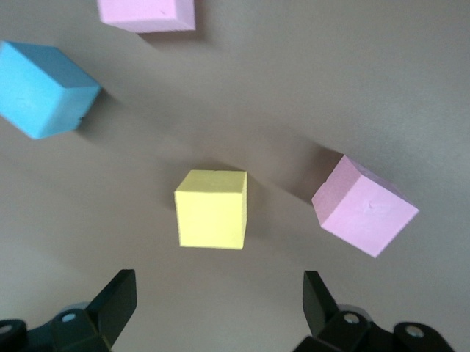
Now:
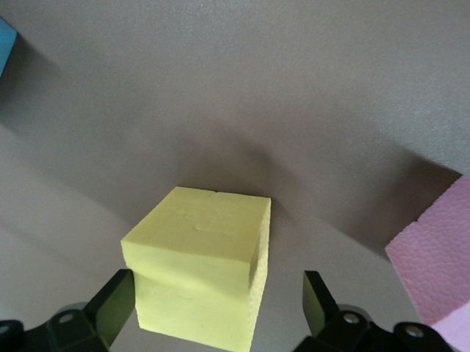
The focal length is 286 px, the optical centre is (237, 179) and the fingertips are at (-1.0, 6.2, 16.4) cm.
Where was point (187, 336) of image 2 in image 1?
[209, 244]
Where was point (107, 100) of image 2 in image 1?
[151, 121]
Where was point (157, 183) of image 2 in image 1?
[180, 168]
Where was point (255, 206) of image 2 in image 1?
[239, 174]
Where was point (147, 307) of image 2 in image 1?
[187, 228]
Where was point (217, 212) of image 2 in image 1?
[219, 178]
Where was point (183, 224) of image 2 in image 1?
[204, 183]
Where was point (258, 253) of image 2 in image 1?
[244, 194]
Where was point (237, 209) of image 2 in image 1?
[230, 176]
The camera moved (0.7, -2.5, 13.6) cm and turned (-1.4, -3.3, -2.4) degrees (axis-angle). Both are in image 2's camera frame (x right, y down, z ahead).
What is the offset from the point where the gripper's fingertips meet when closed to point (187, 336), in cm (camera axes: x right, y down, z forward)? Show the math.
Match in image 1: (209, 244)
Lens distortion: small
Corrected for the turn = (209, 244) rotated by (1.4, 3.3, 2.4) degrees = (223, 236)
Shift in y = 236 - 336 = -100 px
Pixels from centre = 236 - 179 = 57 px
Depth = (focal length * move down - pixels from centre * move ahead) / shift = (286 * (-2.5) - 57 * 13.6) / (-100) = (-715 - 775.2) / (-100) = -1490.2 / (-100) = 14.9 cm
Right of the camera = (x - centre x) * depth / focal length = (187 - 237) * 14.9 / 286 = -2.6 cm
Down from the camera = (y - centre y) * depth / focal length = (336 - 179) * 14.9 / 286 = 8.2 cm
Offset = (right, down, depth) - fingertips = (-2.6, 8.2, 14.9) - (-1.0, 6.2, 16.4) = (-1.6, 2.0, -1.5) cm
Between the fingers? no
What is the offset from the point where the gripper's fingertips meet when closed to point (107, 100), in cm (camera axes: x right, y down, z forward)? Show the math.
Match in image 1: (151, 121)
Lens distortion: small
Corrected for the turn = (151, 121) rotated by (1.4, 3.3, 2.4) degrees = (171, 111)
Shift in x = 171 - 107 = 64 px
Pixels from centre = 171 - 237 = -66 px
Depth = (focal length * move right - pixels from centre * move ahead) / shift = (286 * 0.7 - (-66) * 13.6) / 64 = (200.2 - (-897.6)) / 64 = 1097.8 / 64 = 17.2 cm
Right of the camera = (x - centre x) * depth / focal length = (107 - 237) * 17.2 / 286 = -7.8 cm
Down from the camera = (y - centre y) * depth / focal length = (100 - 179) * 17.2 / 286 = -4.8 cm
Offset = (right, down, depth) - fingertips = (-7.8, -4.8, 17.2) - (-1.0, 6.2, 16.4) = (-6.8, -11.0, 0.8) cm
Between the fingers? no
